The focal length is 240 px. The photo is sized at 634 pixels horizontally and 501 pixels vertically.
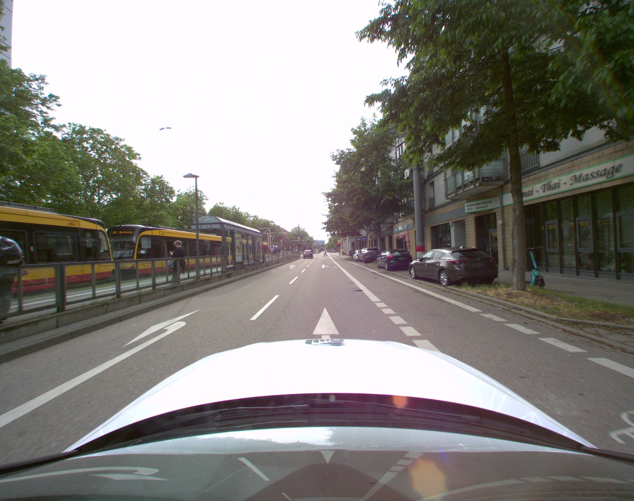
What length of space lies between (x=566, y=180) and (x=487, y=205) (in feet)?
12.9

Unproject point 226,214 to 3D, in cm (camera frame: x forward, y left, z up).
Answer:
(7174, 2877, 1022)

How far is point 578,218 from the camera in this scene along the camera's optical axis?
28.9 ft

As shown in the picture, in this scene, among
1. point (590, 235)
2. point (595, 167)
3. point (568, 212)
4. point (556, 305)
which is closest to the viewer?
point (556, 305)

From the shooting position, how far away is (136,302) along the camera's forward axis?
6.43m

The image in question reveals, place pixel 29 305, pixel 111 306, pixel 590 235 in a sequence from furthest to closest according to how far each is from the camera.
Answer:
1. pixel 590 235
2. pixel 111 306
3. pixel 29 305

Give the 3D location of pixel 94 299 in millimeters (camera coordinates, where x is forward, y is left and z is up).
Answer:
(5386, 5147, -1121)

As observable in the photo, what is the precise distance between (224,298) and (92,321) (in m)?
3.23

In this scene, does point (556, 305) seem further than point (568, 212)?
No

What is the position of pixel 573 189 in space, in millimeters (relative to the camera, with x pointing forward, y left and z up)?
(8536, -9077, 2097)

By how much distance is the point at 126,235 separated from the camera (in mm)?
14600

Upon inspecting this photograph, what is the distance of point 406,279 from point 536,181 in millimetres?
6691

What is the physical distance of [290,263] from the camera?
29.1 metres

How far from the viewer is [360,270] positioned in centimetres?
1767

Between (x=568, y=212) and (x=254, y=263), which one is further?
(x=254, y=263)

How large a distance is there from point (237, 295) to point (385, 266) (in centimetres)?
1117

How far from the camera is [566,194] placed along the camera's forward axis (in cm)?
880

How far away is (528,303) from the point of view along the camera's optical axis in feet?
18.2

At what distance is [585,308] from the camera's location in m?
4.96

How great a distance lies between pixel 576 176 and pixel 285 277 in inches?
516

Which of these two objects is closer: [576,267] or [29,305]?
[29,305]

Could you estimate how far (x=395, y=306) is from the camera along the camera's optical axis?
6.09 m

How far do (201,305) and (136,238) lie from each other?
37.5ft
